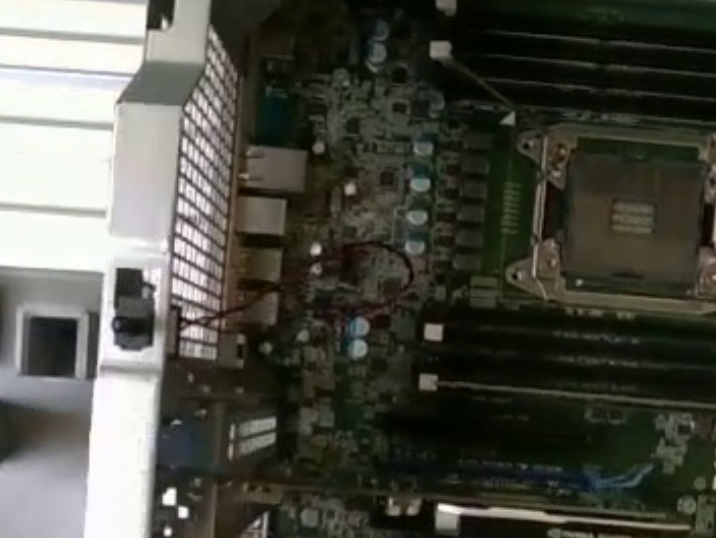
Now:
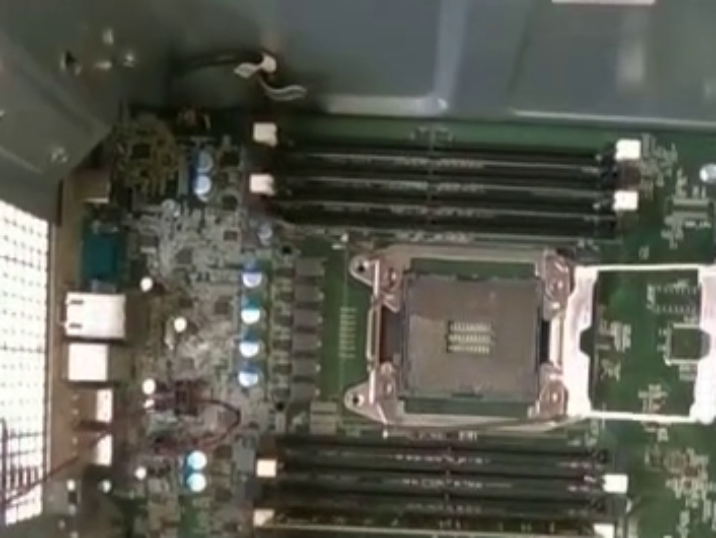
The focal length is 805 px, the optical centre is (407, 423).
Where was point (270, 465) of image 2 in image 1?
[438, 330]
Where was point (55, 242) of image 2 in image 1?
[242, 92]
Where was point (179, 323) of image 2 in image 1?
[350, 188]
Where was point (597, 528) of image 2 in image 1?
out of view
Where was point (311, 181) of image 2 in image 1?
[484, 57]
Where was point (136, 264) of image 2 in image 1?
[304, 132]
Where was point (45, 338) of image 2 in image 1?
[230, 185]
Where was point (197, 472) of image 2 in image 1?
[359, 338]
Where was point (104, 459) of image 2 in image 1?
[270, 318]
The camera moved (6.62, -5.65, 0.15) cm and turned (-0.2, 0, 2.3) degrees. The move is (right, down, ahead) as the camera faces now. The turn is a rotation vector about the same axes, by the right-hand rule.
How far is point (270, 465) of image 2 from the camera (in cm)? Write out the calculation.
Same point in image 1: (438, 330)
Lens distortion: small
Without the rotation = (438, 330) rotated by (0.2, 0, -2.3) degrees = (434, 326)
Disparity in x = 434 - 270 = 164 px
Pixels from centre = 434 - 407 = 27 px
Depth = (focal length · move right - pixels from centre · move ahead) / disparity = (805 · 6.62 - 27 · 0.15) / 164 = (5329.1 - 4.05) / 164 = 5325.05 / 164 = 32.5 cm
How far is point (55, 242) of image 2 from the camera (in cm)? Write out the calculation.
Same point in image 1: (242, 92)
Lens distortion: small
Without the rotation = (242, 92) rotated by (0.2, 0, -2.3) degrees = (229, 96)
Disparity in x = 229 - 55 = 174 px
Pixels from centre = 229 - 407 = -178 px
Depth = (focal length · move right - pixels from centre · move ahead) / disparity = (805 · 6.62 - (-178) · 0.15) / 174 = (5329.1 - (-26.7)) / 174 = 5355.8 / 174 = 30.8 cm
